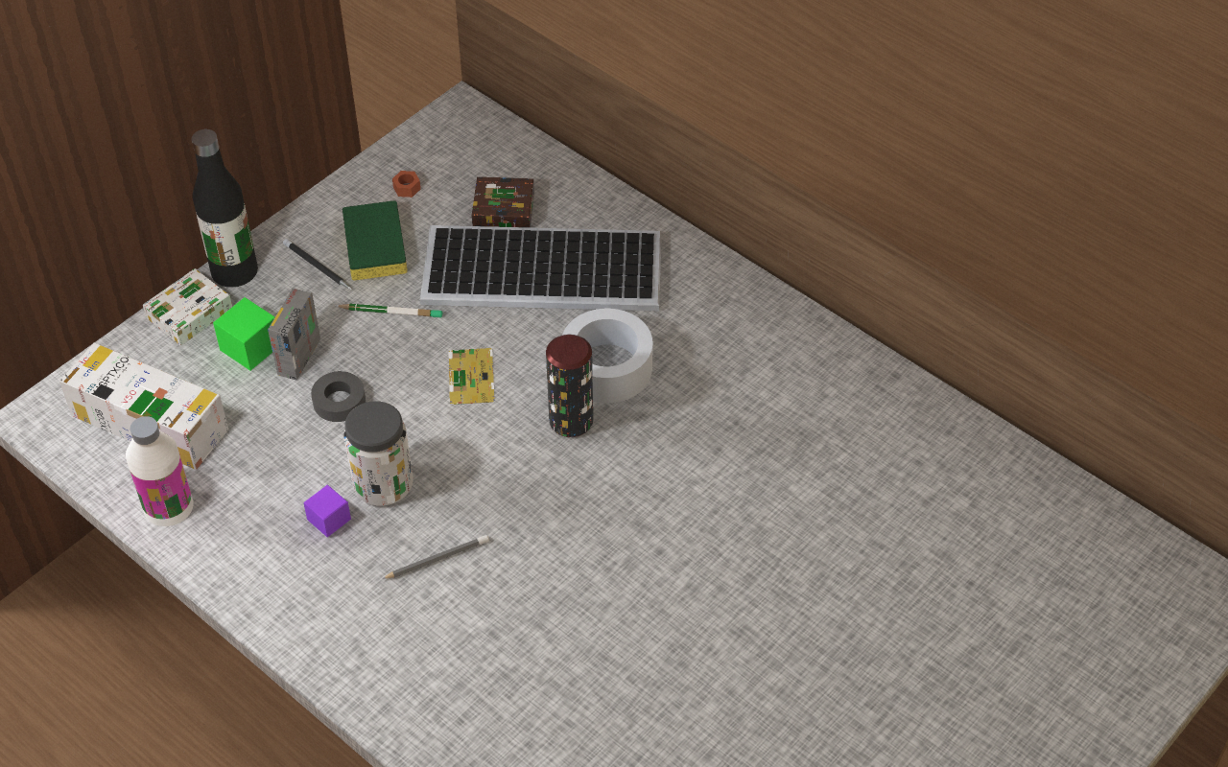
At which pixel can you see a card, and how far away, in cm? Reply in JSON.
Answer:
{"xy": [471, 376], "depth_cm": 235.1}

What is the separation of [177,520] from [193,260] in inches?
29.95

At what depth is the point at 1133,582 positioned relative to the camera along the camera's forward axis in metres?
2.16

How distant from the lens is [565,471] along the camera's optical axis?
2.26 metres

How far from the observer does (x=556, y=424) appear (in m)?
2.28

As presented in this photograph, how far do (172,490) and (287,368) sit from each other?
240 mm

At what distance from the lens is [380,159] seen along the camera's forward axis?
2.60 m

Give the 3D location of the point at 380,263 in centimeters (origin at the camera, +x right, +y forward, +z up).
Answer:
(-29.6, 243.7, 15.3)

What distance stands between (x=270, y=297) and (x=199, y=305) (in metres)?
0.09

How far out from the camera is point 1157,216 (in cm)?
346.8

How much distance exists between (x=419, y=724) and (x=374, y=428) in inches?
13.24

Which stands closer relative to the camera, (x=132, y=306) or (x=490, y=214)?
(x=490, y=214)

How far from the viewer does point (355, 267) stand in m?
2.43

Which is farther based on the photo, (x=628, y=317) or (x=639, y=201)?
(x=639, y=201)

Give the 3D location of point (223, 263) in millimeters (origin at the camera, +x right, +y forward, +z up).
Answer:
(-491, 2413, 151)

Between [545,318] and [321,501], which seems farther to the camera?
[545,318]

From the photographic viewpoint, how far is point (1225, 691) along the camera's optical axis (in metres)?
2.35

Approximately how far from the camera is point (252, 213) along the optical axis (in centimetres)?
292.5
